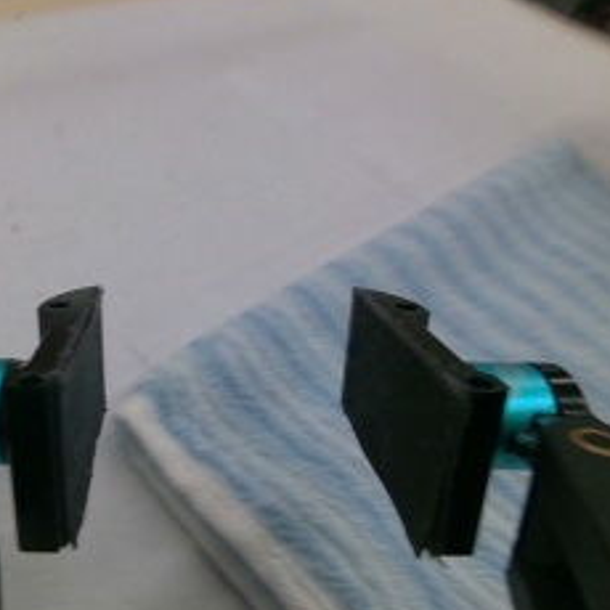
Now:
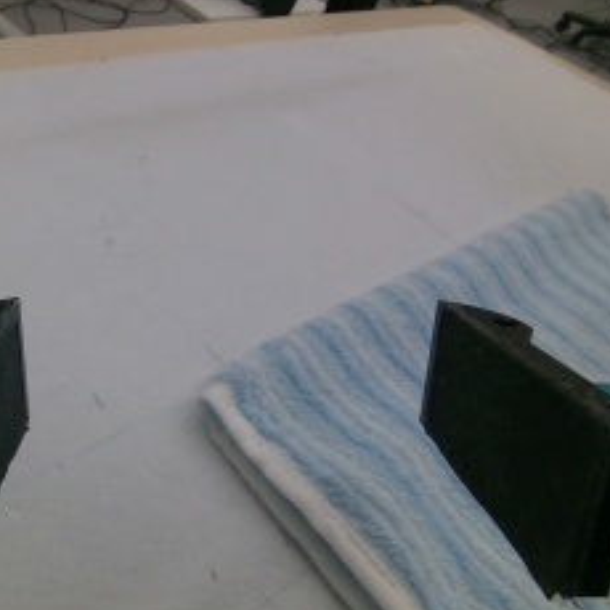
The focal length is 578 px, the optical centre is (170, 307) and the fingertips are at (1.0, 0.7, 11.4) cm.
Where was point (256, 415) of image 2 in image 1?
[185, 430]
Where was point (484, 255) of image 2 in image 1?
[449, 218]
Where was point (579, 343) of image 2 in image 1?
[561, 311]
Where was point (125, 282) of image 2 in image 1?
[33, 276]
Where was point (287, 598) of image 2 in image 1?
out of view
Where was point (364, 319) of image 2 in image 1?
[314, 303]
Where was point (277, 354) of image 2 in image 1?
[209, 353]
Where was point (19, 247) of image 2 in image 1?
out of view
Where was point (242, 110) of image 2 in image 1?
[177, 67]
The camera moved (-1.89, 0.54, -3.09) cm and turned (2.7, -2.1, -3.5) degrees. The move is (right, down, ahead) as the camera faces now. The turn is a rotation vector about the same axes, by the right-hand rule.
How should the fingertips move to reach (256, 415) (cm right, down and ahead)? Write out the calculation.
Same point in image 1: (185, 430)
Lens distortion: small
With the camera's turn undone = (185, 430) rotated by (-2.7, 2.1, 3.5) degrees = (198, 460)
Shift in x = 198 - 256 = -58 px
Pixels from centre = 198 - 170 = 28 px
Depth = (focal length * move right - pixels from centre * move ahead) / shift = (578 * (-1.89) - 28 * (-3.09)) / (-58) = (-1092.42 - (-86.52)) / (-58) = -1005.9 / (-58) = 17.3 cm
Right of the camera = (x - centre x) * depth / focal length = (256 - 170) * 17.3 / 578 = 2.6 cm
Down from the camera = (y - centre y) * depth / focal length = (415 - 307) * 17.3 / 578 = 3.2 cm
From the fingertips = (right, down, depth) - fingertips = (2.6, 3.2, 17.3) - (1.0, 0.7, 11.4) = (1.6, 2.5, 5.9) cm
If I closed now, would that point be between the fingertips? no
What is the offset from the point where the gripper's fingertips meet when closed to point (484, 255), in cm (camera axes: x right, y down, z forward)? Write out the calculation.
Same point in image 1: (449, 218)
Lens distortion: small
With the camera's turn undone = (449, 218) rotated by (-2.7, 2.1, 3.5) degrees = (478, 262)
Shift in y = 262 - 255 = 7 px, too small to triangulate
Depth by eye ≈ 25.8 cm
Right of the camera = (x - centre x) * depth / focal length = (484 - 170) * 25.8 / 578 = 14.0 cm
Down from the camera = (y - centre y) * depth / focal length = (255 - 307) * 25.8 / 578 = -2.3 cm
From the fingertips = (right, down, depth) - fingertips = (14.0, -2.3, 25.8) - (1.0, 0.7, 11.4) = (13.0, -3.0, 14.4) cm
If I closed now, would that point be between the fingertips? no
